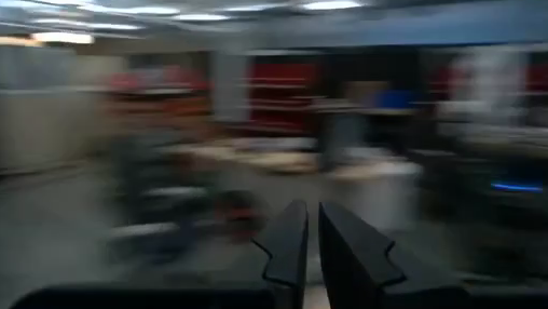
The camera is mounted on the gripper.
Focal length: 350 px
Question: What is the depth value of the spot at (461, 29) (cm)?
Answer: 394.3 cm.

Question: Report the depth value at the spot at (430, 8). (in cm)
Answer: 410.6 cm.

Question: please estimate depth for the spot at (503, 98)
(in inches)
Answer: 122.8 in.

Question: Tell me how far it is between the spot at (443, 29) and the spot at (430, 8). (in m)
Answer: 0.319 m.

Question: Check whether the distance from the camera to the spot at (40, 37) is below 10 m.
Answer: Yes.

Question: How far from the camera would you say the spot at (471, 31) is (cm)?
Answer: 388.7 cm.

